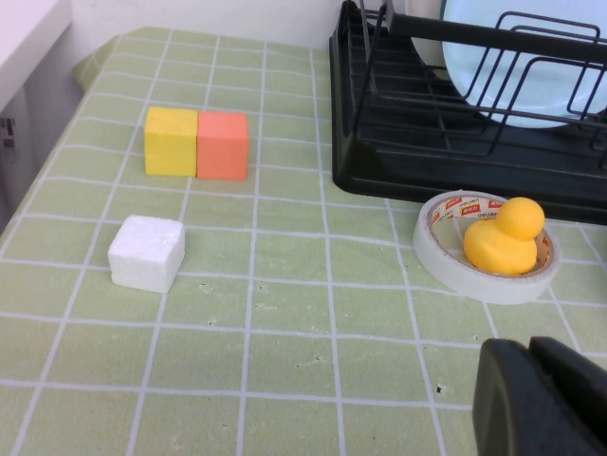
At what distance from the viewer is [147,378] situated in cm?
30.1

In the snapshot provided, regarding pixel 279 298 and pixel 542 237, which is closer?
pixel 279 298

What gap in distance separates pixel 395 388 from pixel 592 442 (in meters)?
0.25

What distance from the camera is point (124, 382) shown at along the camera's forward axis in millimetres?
298

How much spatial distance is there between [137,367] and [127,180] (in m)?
0.17

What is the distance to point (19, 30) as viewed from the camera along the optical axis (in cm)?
54.6

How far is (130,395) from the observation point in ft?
0.96

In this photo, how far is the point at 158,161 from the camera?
0.43 metres

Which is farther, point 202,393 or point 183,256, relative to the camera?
point 183,256

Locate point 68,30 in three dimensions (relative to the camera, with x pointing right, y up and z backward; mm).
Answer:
(-259, 230, -647)

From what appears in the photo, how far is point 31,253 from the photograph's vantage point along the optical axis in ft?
1.18

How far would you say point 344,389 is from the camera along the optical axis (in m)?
0.31

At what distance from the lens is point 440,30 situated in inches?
14.33

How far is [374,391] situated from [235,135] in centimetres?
21.4

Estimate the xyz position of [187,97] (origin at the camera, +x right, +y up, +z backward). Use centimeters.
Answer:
(-10.6, 13.0, -54.0)

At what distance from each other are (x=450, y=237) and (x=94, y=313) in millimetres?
253

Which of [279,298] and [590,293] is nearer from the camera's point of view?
[279,298]
